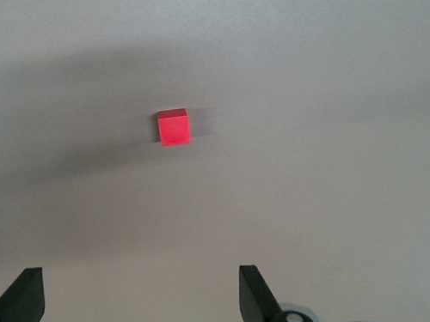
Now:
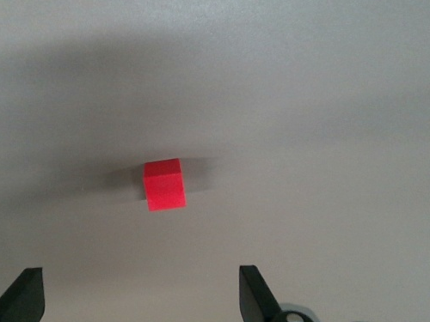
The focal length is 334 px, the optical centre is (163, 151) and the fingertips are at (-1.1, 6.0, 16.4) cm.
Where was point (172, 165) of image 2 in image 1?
[180, 112]
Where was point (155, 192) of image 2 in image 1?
[167, 131]
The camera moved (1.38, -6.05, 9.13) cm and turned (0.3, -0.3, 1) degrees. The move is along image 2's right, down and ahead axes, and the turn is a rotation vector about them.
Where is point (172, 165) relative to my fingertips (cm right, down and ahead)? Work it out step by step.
In image 1: (180, 112)
Lens distortion: small
Corrected for the turn = (180, 112) rotated by (-0.3, 0.3, -1) degrees = (181, 113)
Disparity in y = 113 - 165 = -52 px
Pixels from centre = 113 - 151 = -38 px
Depth = (focal length * move down - pixels from centre * move ahead) / disparity = (334 * (-6.05) - (-38) * 9.13) / (-52) = (-2020.7 - (-346.94)) / (-52) = -1673.76 / (-52) = 32.2 cm
Right of the camera = (x - centre x) * depth / focal length = (172 - 163) * 32.2 / 334 = 0.9 cm
Down from the camera = (y - centre y) * depth / focal length = (165 - 151) * 32.2 / 334 = 1.3 cm
From the fingertips = (right, down, depth) - fingertips = (0.9, 1.3, 32.2) - (-1.1, 6.0, 16.4) = (2.0, -4.7, 15.8) cm
Between the fingers? no
